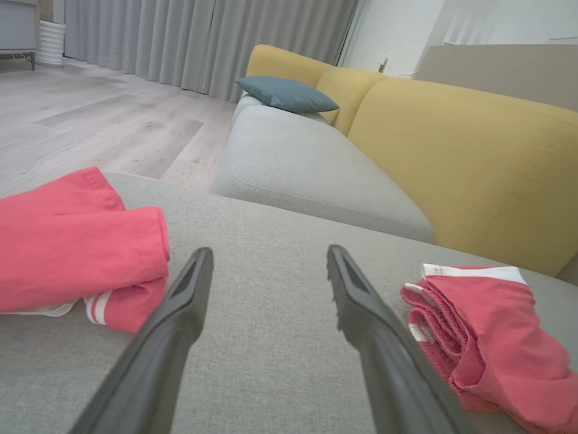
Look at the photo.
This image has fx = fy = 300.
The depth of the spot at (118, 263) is 19.4 centimeters.
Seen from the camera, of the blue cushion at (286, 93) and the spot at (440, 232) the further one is the blue cushion at (286, 93).
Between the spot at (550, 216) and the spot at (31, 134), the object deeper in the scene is the spot at (31, 134).
